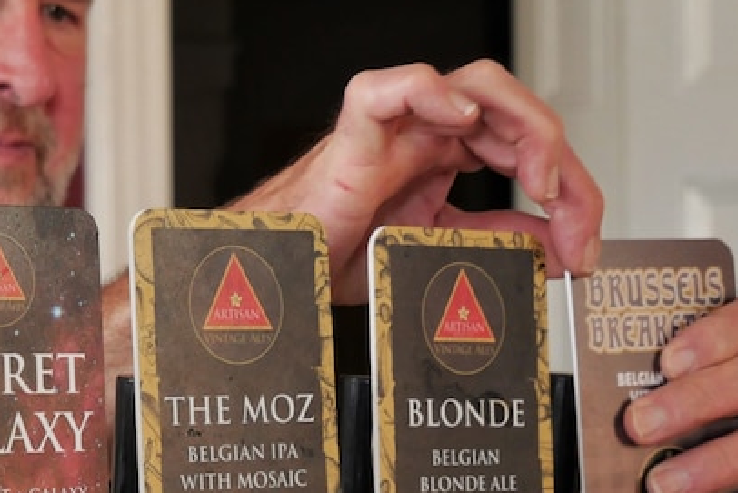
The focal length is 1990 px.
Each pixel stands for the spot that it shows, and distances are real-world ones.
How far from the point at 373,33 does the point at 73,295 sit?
3.32m

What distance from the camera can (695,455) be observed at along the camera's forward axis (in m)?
0.79

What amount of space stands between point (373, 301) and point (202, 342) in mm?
66

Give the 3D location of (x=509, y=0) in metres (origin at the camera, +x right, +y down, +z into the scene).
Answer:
(0.28, -0.49, 3.99)

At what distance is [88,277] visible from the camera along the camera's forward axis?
63cm

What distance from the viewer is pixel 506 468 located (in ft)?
2.31

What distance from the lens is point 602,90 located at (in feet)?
10.8

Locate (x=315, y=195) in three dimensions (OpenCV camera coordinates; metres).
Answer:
(-0.02, -0.02, 0.80)

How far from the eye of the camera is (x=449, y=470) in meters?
0.68

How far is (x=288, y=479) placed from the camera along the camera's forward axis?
2.12 ft

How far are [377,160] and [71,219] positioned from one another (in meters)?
0.20

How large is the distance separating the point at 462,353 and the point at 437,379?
1cm

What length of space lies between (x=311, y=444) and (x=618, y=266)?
198mm

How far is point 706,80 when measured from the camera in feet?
10.2

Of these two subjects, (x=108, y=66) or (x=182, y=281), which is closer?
(x=182, y=281)

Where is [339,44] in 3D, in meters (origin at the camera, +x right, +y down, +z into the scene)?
(-0.06, -0.39, 3.89)

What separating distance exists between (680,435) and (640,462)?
1.0 inches

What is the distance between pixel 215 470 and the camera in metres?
0.63

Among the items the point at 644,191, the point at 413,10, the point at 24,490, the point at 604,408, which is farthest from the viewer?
the point at 413,10

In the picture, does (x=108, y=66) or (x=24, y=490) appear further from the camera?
(x=108, y=66)

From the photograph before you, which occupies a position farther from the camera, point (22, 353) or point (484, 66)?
point (484, 66)

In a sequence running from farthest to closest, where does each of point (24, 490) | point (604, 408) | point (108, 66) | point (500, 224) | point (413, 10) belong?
1. point (413, 10)
2. point (108, 66)
3. point (500, 224)
4. point (604, 408)
5. point (24, 490)

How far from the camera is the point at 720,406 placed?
803mm
